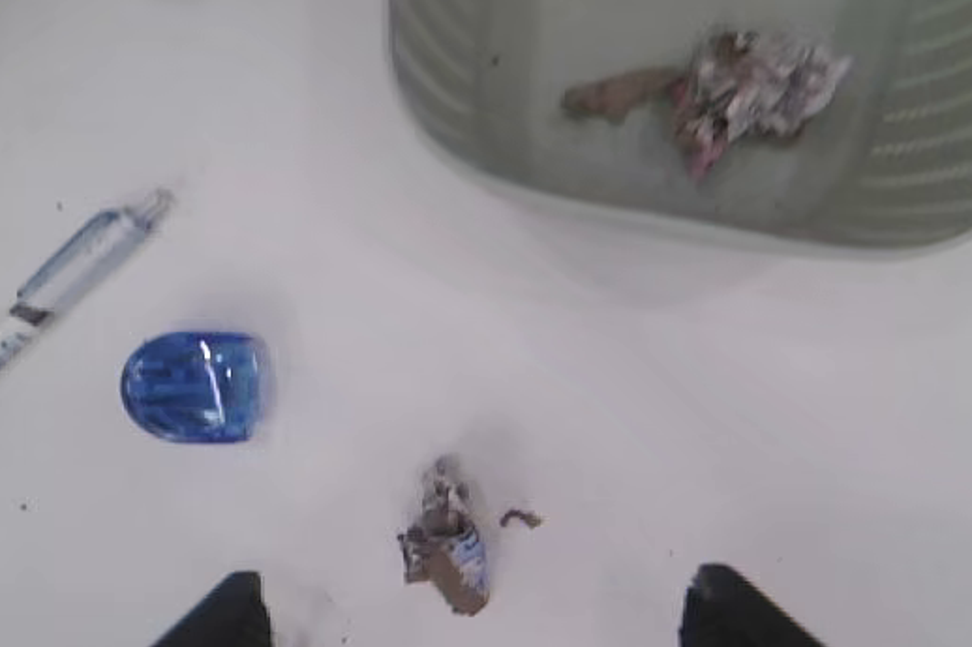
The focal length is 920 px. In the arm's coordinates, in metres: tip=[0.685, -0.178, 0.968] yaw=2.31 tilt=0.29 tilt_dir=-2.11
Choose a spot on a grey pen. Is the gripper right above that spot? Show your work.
Grey pen: pixel (109, 239)
Where the gripper would land: (506, 397)
Gap right in the image ≈ -0.128 m
Gap up in the image ≈ 0.051 m
Image right, in the arm's axes = (cos(yaw), sin(yaw)) = (cos(2.31), sin(2.31)) = (-0.674, 0.739)
Image up, in the arm's axes = (-sin(yaw), cos(yaw)) = (-0.739, -0.674)
Move = gap right × image right + gap up × image up = -0.128 × (-0.674, 0.739) + 0.051 × (-0.739, -0.674) = (0.049, -0.129) m
Goal = tip + move = (0.685, -0.178) + (0.049, -0.129) = (0.734, -0.307) m
Distance to move = √(0.049² + (-0.129)²) = 0.138 m
Lined up (within 0.02 m)? 0.138 ≥ 0.02, so no
